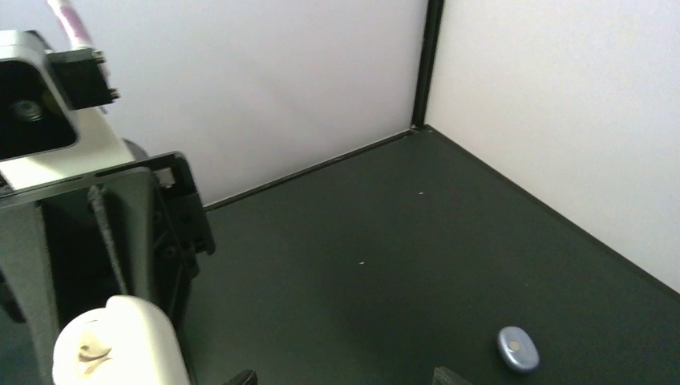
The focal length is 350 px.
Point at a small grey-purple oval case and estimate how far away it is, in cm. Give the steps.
Location: (518, 350)
Endpoints: (503, 357), (532, 341)
Size in pixels = √((532 - 503)² + (357 - 341)²) = 33 px
Physical size ≈ 4.8 cm
Distance = focal length · physical size / size in pixels = 350 · 4.8 / 33 = 50.9 cm
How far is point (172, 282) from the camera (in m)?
0.155
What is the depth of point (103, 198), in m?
0.143
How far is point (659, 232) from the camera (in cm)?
57.2
